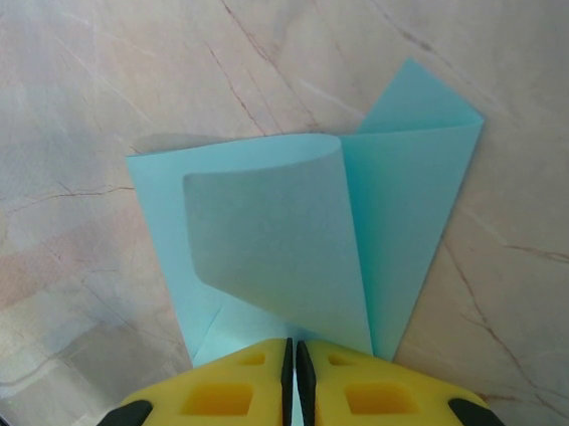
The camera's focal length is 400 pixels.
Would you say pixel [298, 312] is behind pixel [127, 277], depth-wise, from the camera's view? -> No
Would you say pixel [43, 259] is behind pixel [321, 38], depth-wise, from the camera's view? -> Yes
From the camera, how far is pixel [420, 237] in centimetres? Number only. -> 6.4
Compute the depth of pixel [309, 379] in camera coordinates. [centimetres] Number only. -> 7.6
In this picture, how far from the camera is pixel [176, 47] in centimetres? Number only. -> 8.0
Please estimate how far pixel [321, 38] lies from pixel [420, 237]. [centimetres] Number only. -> 3.6
